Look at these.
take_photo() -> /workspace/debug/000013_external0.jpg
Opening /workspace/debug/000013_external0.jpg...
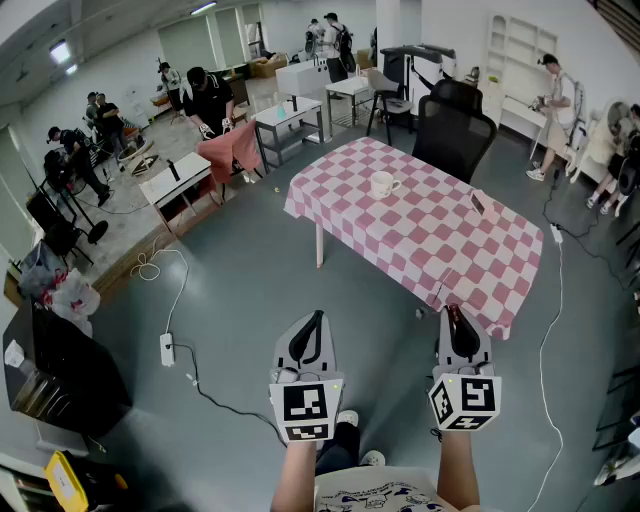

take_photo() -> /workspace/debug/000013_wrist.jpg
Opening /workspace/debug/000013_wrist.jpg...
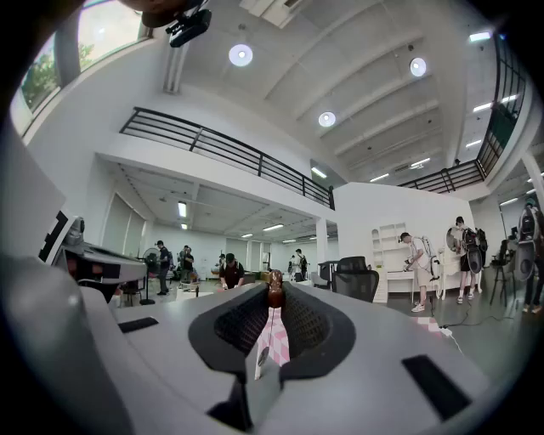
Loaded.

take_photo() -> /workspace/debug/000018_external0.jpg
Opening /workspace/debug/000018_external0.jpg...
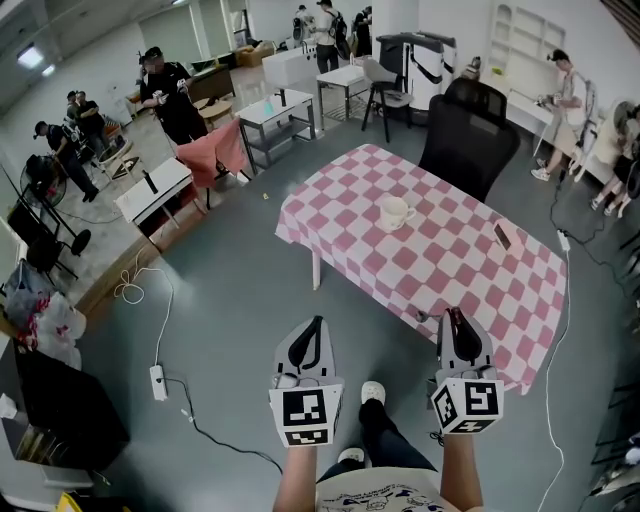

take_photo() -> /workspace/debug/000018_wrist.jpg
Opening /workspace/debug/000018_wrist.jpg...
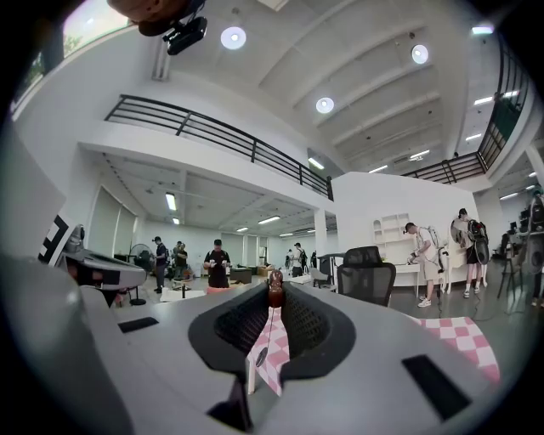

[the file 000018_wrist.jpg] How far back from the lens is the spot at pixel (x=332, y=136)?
~5.33 m
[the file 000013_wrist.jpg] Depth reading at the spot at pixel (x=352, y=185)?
~4.25 m
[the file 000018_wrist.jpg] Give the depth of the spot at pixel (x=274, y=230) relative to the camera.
~7.69 m
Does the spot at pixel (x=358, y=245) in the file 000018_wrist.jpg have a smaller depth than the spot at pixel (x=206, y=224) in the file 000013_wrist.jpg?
yes
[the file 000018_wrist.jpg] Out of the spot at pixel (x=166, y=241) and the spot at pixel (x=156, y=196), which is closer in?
the spot at pixel (x=156, y=196)
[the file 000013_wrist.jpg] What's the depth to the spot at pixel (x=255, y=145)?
~3.35 m
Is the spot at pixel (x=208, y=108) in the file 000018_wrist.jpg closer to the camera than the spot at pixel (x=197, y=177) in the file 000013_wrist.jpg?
no
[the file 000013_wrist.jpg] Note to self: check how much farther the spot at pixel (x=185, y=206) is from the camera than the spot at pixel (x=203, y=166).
~0.93 m
